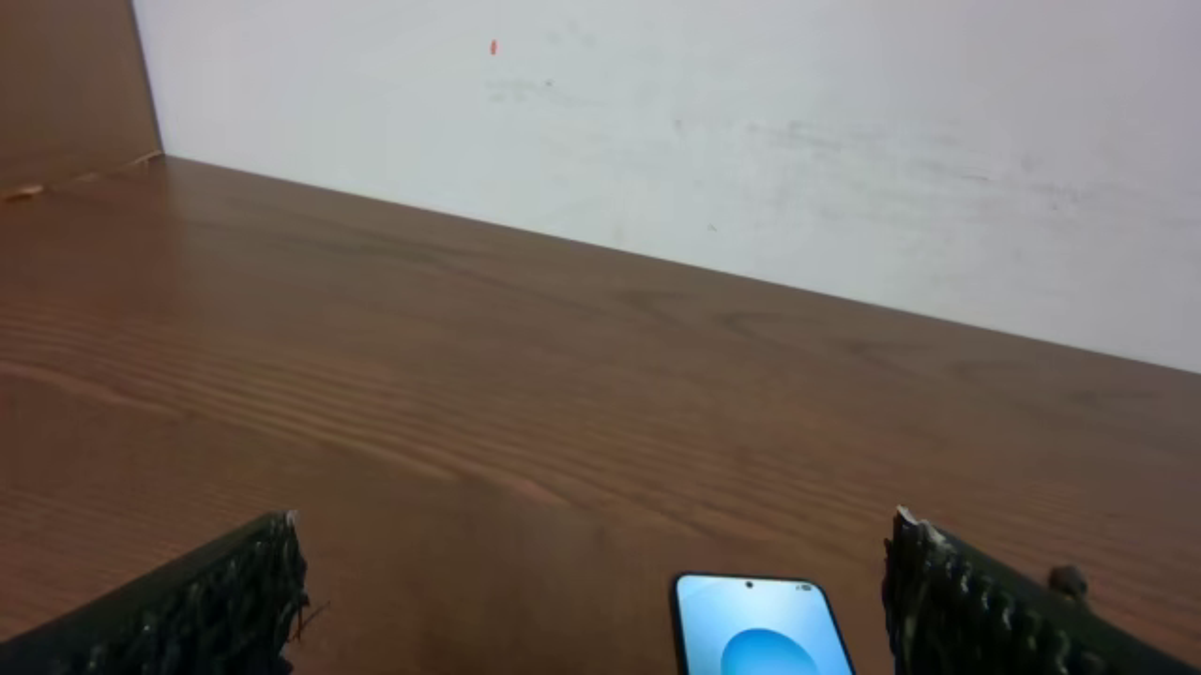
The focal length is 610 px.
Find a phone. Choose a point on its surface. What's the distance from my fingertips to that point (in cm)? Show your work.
Where the fingertips would meet: at (599, 554), depth ≈ 9.5 cm
Phone: at (757, 629), depth ≈ 27.1 cm
Forward = object depth − fingertip depth = 27.1 − 9.5 = 17.6 cm
Right of the fingertips ≈ 6.9 cm
Down from the fingertips ≈ 9.6 cm
Straight-line distance = √(forward² + right² + down²) = √(17.6² + 6.9² + 9.6²) = 21.2 cm
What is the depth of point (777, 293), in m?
0.589
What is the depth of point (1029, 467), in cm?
41.3
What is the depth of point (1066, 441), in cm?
45.3
